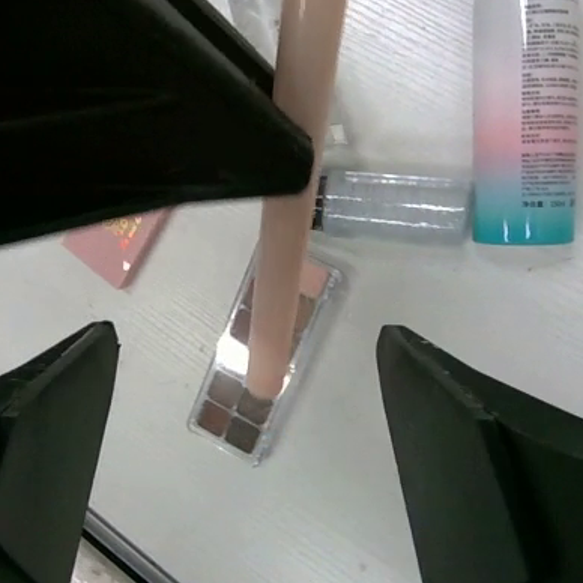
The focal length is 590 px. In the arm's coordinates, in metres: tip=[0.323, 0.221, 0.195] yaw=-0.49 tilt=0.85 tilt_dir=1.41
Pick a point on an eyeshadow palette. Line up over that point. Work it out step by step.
Eyeshadow palette: pixel (241, 421)
Spot straight below the gripper: (266, 324)
Gap right in the picture ≈ -0.075 m
Gap up in the picture ≈ -0.093 m
Picture right, in the arm's axes = (cos(yaw), sin(yaw)) = (cos(-0.49), sin(-0.49)) = (0.882, -0.471)
Picture up, in the arm's axes = (-sin(yaw), cos(yaw)) = (0.471, 0.882)
Move = gap right * picture right + gap up * picture up = -0.075 * (0.882, -0.471) + (-0.093) * (0.471, 0.882) = (-0.110, -0.047) m
New position = tip + move = (0.323, 0.221) + (-0.110, -0.047) = (0.213, 0.174) m
Distance to move = sqrt((-0.110)^2 + (-0.047)^2) = 0.120 m
Lined up before moving (within 0.02 m)? 0.120 >= 0.02, so no
